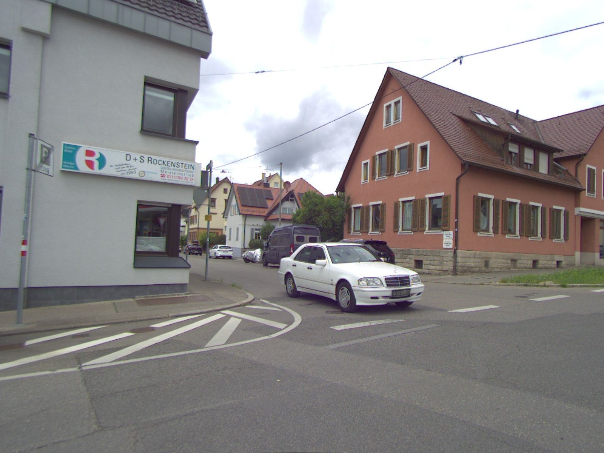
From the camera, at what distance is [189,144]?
9853mm

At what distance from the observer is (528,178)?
18762mm

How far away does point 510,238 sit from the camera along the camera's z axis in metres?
17.9

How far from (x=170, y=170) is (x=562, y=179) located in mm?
20215

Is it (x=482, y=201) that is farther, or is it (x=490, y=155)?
(x=482, y=201)

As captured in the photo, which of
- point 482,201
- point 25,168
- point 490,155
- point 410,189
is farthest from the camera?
point 482,201

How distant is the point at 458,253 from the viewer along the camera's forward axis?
51.7 feet

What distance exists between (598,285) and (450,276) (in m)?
4.61

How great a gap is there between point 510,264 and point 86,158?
59.3 feet

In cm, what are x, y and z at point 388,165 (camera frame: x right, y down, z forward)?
(463, -315, 1991)

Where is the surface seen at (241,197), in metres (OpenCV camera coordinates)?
(-7.37, -3.44, 45.27)

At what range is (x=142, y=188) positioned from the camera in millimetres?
9201

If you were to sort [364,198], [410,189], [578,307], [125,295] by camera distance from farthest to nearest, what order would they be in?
[364,198] > [410,189] > [125,295] > [578,307]

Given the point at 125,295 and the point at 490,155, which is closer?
the point at 125,295

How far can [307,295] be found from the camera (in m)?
10.0

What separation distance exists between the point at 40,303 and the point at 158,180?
3656 millimetres

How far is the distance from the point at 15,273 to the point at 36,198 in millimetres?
1584

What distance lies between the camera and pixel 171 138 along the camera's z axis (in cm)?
958

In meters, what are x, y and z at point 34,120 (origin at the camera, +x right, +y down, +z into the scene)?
(-5.80, -2.21, 8.04)

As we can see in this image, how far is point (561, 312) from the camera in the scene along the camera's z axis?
728 centimetres

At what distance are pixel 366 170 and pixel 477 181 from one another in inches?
261

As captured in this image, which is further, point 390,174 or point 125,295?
point 390,174

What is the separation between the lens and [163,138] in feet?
31.2
